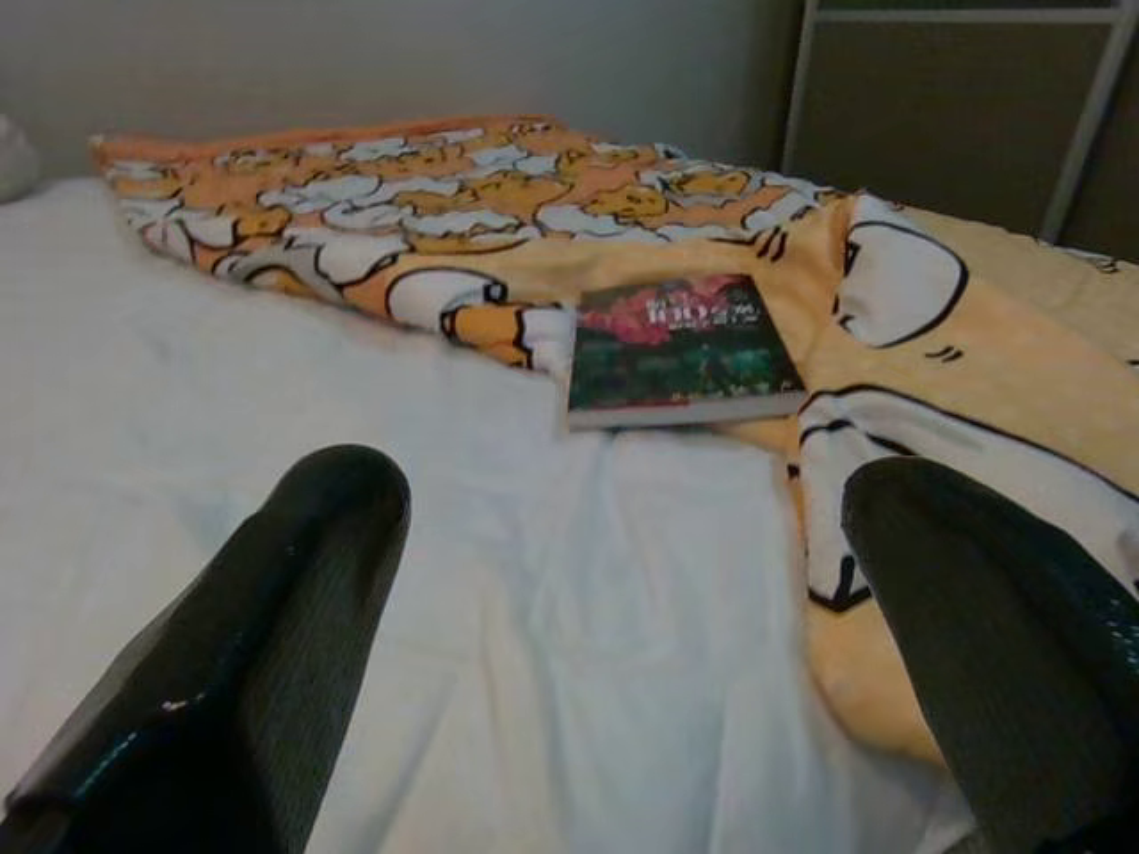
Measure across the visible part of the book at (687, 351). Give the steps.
True size ≈ 13.8 cm
Opposite edges: (572, 363), (781, 342)
Size in the image = √((781 - 572)² + (363 - 342)²) = 210 px
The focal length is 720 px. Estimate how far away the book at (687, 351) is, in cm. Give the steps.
Distance = focal length · true size / size in the image = 720 · 13.8 / 210 = 47.3 cm
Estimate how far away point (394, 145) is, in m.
1.144
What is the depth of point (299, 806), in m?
0.071
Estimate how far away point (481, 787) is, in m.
0.259
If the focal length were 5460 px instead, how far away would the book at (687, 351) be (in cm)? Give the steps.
Distance = focal length · true size / size in the image = 5460 · 13.8 / 210 = 358.8 cm
